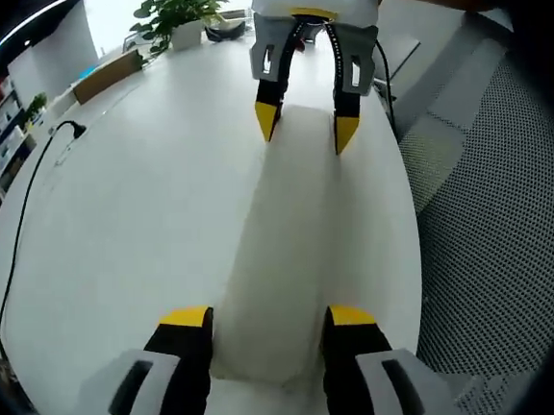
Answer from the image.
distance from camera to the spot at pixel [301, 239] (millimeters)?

about 116 mm

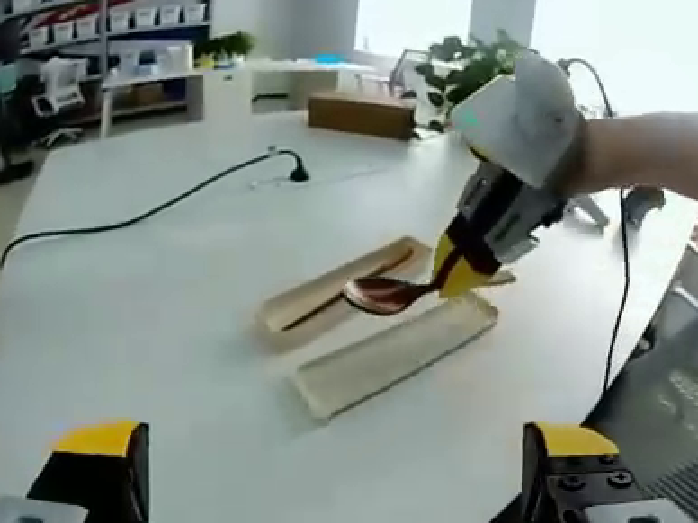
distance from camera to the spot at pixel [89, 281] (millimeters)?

about 397 mm

